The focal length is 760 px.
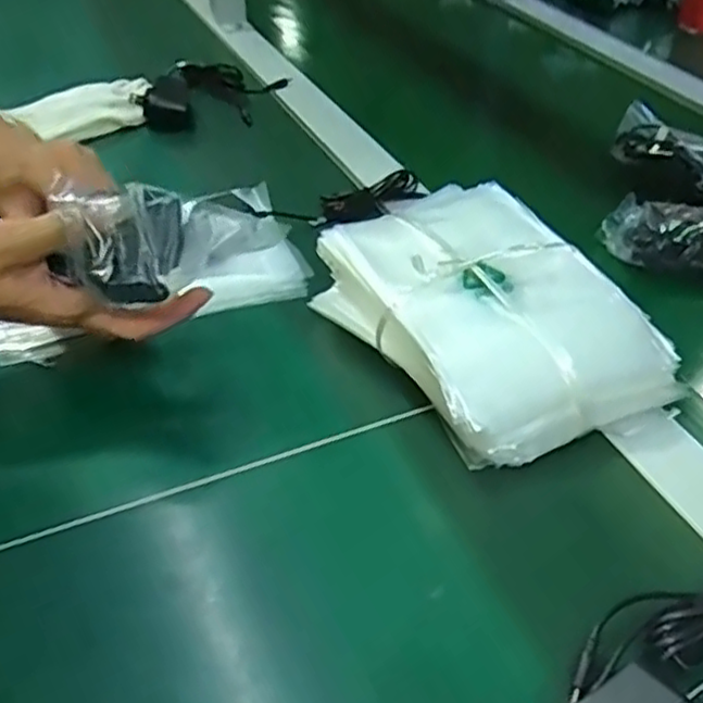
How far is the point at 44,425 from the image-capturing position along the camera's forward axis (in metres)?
0.485

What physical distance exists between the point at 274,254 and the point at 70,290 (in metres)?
0.186

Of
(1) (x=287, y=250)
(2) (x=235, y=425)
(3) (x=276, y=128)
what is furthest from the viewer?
(3) (x=276, y=128)

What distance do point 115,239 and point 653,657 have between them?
35.8 cm

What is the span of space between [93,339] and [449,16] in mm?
1261

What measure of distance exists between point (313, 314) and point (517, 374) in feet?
0.568

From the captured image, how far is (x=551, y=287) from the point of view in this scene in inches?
19.80

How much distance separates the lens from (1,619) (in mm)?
386

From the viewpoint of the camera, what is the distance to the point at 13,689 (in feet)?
1.190

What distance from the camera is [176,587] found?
1.303 ft

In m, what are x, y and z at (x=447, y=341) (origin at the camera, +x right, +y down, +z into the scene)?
(0.059, -0.006, 0.460)

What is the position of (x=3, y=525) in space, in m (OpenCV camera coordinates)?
(-0.191, 0.096, 0.424)

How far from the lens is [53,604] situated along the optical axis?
15.46 inches

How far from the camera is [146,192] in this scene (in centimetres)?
44.1

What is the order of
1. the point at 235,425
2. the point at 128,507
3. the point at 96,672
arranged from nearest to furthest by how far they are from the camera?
1. the point at 96,672
2. the point at 128,507
3. the point at 235,425

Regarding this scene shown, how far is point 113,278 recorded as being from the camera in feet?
1.429

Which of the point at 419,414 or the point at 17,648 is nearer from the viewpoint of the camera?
the point at 17,648

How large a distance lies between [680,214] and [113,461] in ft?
1.673

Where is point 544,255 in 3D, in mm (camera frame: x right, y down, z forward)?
(135, -66, 522)

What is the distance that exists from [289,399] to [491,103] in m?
1.146

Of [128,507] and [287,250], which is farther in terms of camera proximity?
[287,250]

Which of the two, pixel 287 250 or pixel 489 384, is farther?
pixel 287 250

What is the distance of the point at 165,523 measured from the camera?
0.425 m
